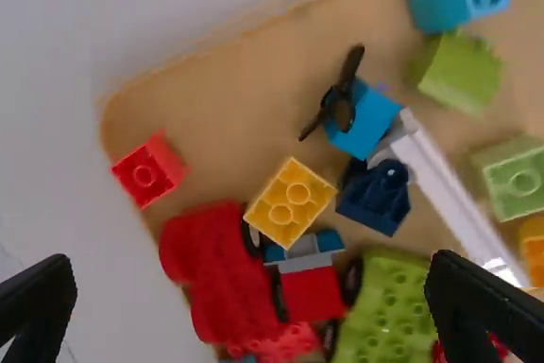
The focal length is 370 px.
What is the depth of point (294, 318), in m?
0.224
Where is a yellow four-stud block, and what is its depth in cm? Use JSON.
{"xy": [289, 203], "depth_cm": 21.2}
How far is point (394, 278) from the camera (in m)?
0.212
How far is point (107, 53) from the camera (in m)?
0.232
